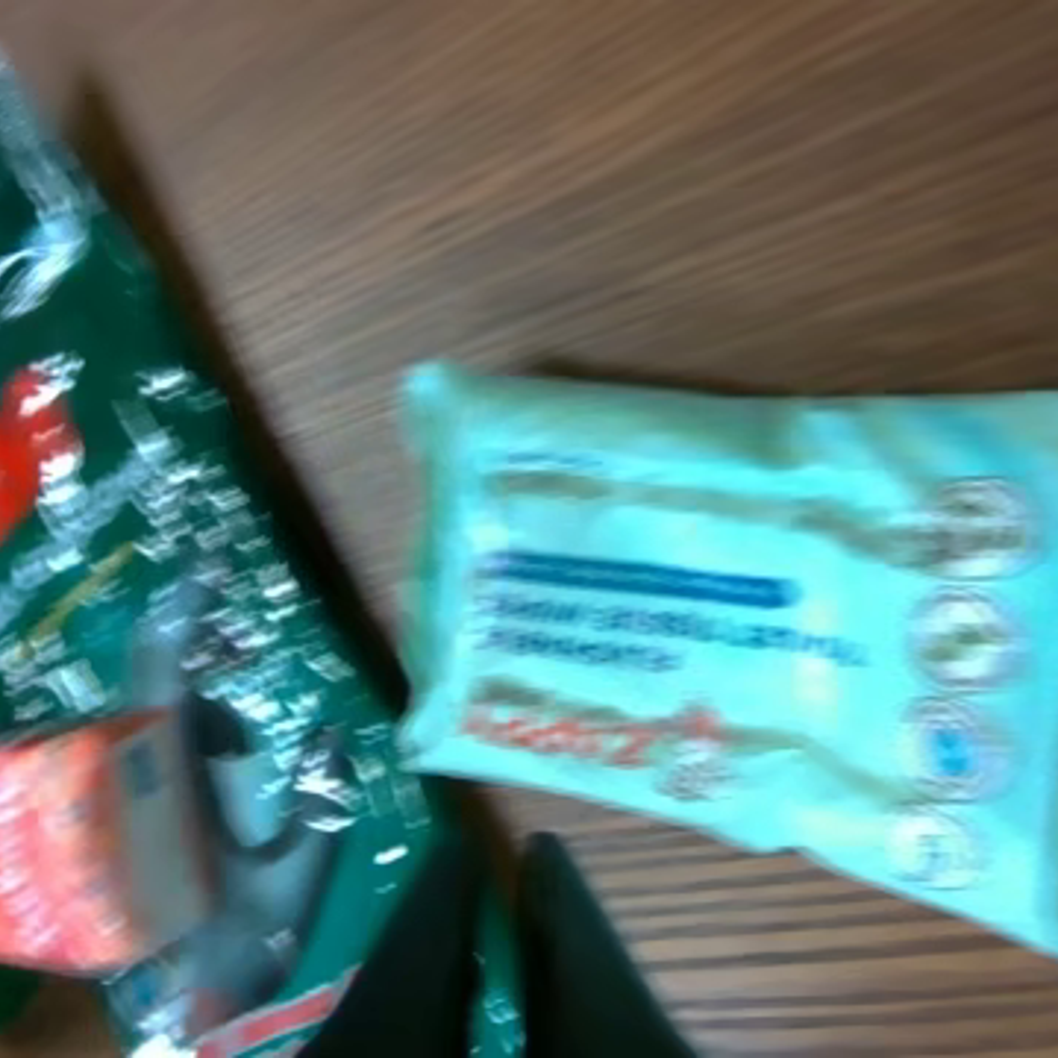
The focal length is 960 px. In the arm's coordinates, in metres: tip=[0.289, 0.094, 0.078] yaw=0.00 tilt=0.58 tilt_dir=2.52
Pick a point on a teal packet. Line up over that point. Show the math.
Teal packet: at (786, 606)
Going straight down, the gripper lands at: (694, 704)
Error right in the picture ≈ 0.014 m
Error up in the picture ≈ 0.017 m
Picture right, in the arm's axes = (cos(yaw), sin(yaw)) = (cos(0.00), sin(0.00)) = (1.000, 0.000)
Picture up, in the arm's axes = (-sin(yaw), cos(yaw)) = (0.000, 1.000)
Move = error right × picture right + error up × picture up = 0.014 × (1.000, 0.000) + 0.017 × (0.000, 1.000) = (0.014, 0.017) m
New position = tip + move = (0.289, 0.094) + (0.014, 0.017) = (0.303, 0.111) m
Distance to move = √(0.014² + 0.017²) = 0.022 m
Lined up before moving (within 0.02 m)? 0.022 ≥ 0.02, so no
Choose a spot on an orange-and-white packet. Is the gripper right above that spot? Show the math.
Orange-and-white packet: at (60, 877)
Going straight down, the gripper lands at: (694, 704)
Error right in the picture ≈ -0.140 m
Error up in the picture ≈ -0.057 m
Picture right, in the arm's axes = (cos(yaw), sin(yaw)) = (cos(0.00), sin(0.00)) = (1.000, 0.000)
Picture up, in the arm's axes = (-sin(yaw), cos(yaw)) = (0.000, 1.000)
Move = error right × picture right + error up × picture up = -0.140 × (1.000, 0.000) + (-0.057) × (0.000, 1.000) = (-0.140, -0.057) m
New position = tip + move = (0.289, 0.094) + (-0.140, -0.057) = (0.149, 0.037) m
Distance to move = √((-0.140)² + (-0.057)²) = 0.151 m
Lined up (within 0.02 m)? 0.151 ≥ 0.02, so no
